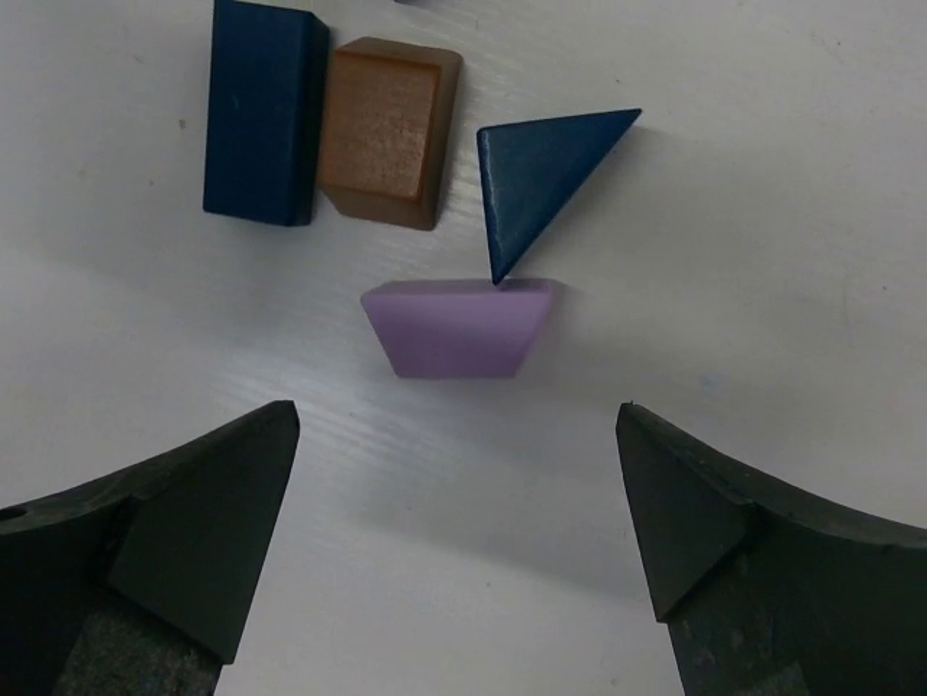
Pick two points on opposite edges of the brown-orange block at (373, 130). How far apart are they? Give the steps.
Actual span ≈ 3.5 cm
Endpoints: (323, 122), (448, 142)
Span in the image = sqrt((448 - 323)^2 + (142 - 122)^2) = 127 px
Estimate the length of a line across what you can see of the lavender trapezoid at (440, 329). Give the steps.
Actual span ≈ 4.6 cm
Endpoints: (372, 329), (542, 329)
Span in the image = 542 - 372 = 170 px
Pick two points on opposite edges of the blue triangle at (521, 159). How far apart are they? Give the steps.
Actual span ≈ 2.8 cm
Endpoints: (484, 128), (570, 199)
Span in the image = sqrt((570 - 484)^2 + (199 - 128)^2) = 112 px
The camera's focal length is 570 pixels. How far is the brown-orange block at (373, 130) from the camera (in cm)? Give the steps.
Distance from the camera = focal length * actual span / span in the image = 570 * 3.5 / 127 = 15.7 cm
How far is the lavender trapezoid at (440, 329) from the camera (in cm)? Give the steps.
Distance from the camera = focal length * actual span / span in the image = 570 * 4.6 / 170 = 15.4 cm
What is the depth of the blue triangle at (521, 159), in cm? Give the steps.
Distance from the camera = focal length * actual span / span in the image = 570 * 2.8 / 112 = 14.2 cm
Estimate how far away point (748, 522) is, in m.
0.077
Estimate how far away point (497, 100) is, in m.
0.167
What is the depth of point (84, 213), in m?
0.190
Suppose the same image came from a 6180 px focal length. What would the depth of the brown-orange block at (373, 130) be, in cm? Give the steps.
Distance from the camera = focal length * actual span / span in the image = 6180 * 3.5 / 127 = 170.3 cm
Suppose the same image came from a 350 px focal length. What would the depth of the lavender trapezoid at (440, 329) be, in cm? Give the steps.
Distance from the camera = focal length * actual span / span in the image = 350 * 4.6 / 170 = 9.5 cm
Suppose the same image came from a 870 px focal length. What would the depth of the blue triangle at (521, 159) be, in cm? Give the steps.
Distance from the camera = focal length * actual span / span in the image = 870 * 2.8 / 112 = 21.8 cm
